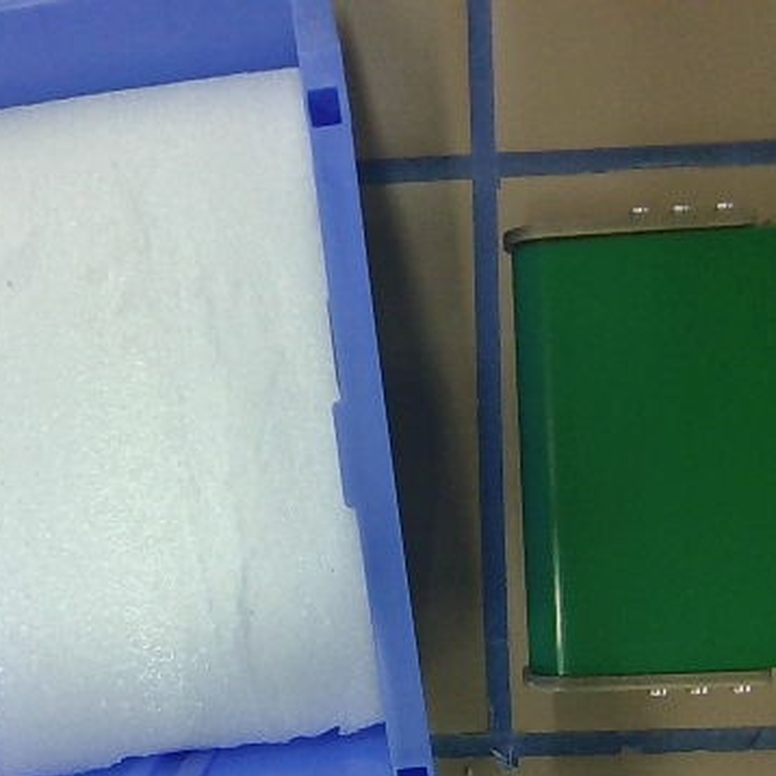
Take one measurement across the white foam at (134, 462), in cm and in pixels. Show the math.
Actual size ≈ 25.1 cm
Edge pixels: (82, 98), (176, 748)
Apparent size = √((176 − 82)² + (748 − 98)²) = 657 px
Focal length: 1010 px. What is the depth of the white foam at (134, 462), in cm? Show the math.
Depth = focal length × actual size ÷ apparent size = 1010 × 25.1 ÷ 657 = 38.6 cm
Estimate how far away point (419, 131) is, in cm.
40.1
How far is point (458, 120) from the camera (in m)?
0.400
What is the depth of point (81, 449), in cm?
38.2
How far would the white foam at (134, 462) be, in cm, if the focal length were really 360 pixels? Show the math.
Depth = focal length × actual size ÷ apparent size = 360 × 25.1 ÷ 657 = 13.8 cm
